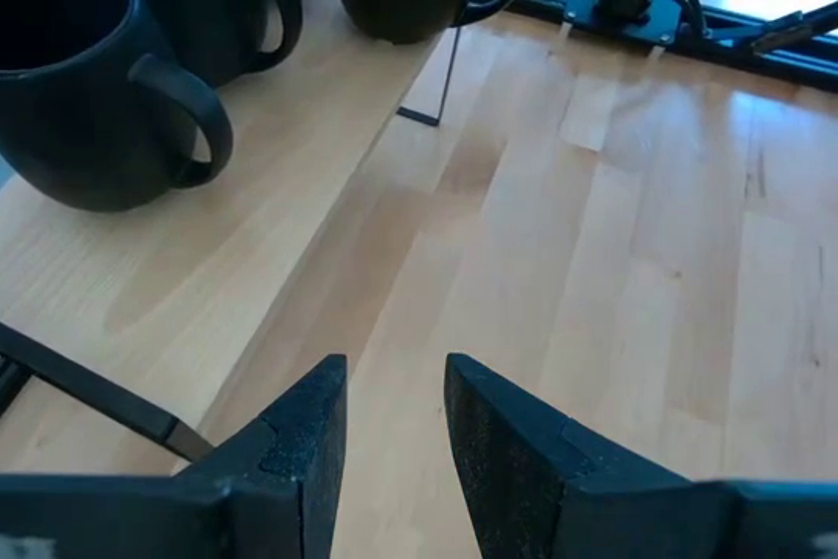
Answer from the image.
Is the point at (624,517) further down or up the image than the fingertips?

down

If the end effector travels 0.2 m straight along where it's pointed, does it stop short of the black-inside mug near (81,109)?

no

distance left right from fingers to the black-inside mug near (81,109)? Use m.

left 0.126 m

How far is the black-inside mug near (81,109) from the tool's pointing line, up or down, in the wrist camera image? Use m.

up 0.053 m

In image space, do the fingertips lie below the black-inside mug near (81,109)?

yes

